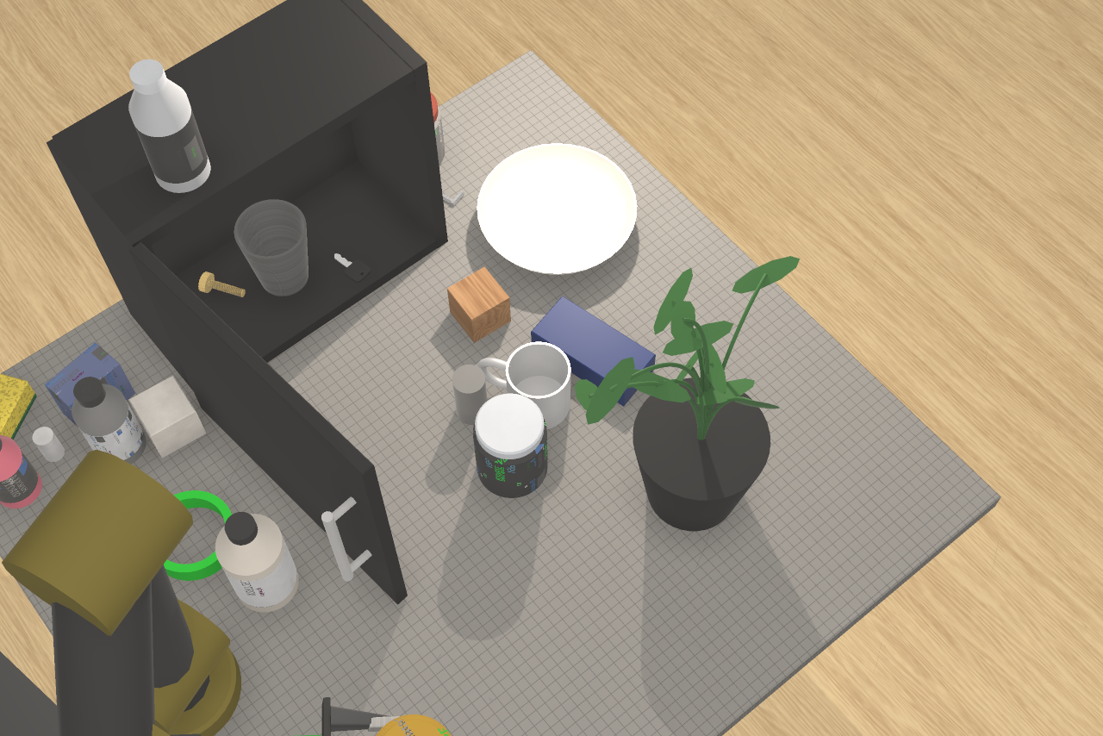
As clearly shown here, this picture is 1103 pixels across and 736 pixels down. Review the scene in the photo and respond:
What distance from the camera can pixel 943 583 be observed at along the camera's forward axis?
8.033 ft

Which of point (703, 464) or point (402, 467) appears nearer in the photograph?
point (703, 464)

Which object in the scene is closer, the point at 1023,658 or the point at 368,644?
the point at 368,644

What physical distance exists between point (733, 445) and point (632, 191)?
15.74 inches

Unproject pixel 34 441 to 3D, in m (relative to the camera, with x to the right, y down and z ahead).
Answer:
(-0.563, 0.080, 1.565)

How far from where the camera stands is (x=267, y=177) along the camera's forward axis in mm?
1689

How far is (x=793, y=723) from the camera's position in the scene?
7.646ft

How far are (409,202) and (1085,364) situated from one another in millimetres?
1502

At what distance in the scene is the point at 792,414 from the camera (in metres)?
1.625

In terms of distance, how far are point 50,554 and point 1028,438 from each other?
198.1cm

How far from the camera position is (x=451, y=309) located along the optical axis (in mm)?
1681

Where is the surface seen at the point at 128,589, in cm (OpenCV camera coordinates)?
(-30.6, 16.1, 104.3)

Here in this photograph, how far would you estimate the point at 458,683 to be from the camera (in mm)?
1472

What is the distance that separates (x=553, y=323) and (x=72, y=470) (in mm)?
560

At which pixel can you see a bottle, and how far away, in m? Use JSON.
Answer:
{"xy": [257, 562], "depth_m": 1.417}

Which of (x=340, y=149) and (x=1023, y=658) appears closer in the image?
(x=340, y=149)

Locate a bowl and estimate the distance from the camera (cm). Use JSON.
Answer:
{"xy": [557, 208], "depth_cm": 176.2}

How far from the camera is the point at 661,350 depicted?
1.667 m

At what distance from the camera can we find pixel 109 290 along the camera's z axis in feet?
9.025
